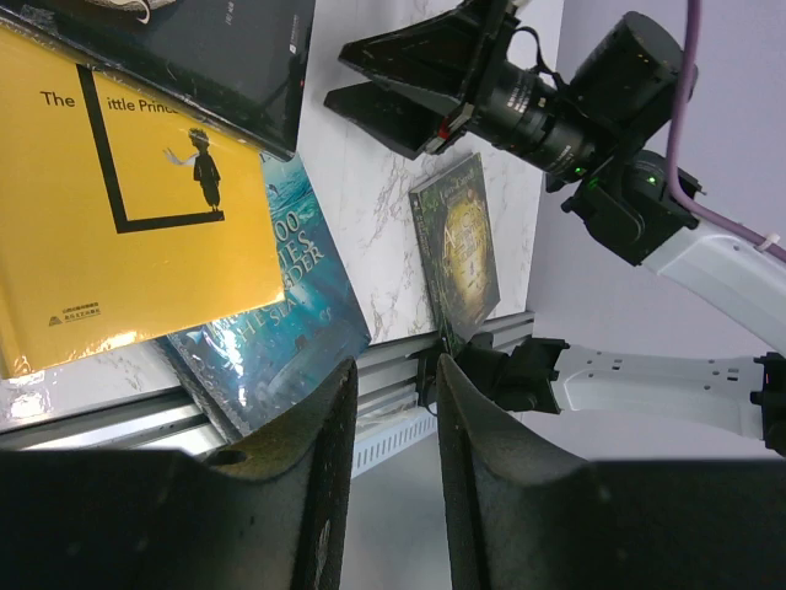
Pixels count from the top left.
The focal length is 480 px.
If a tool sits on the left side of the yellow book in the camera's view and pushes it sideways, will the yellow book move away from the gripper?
no
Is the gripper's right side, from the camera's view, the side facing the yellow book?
no
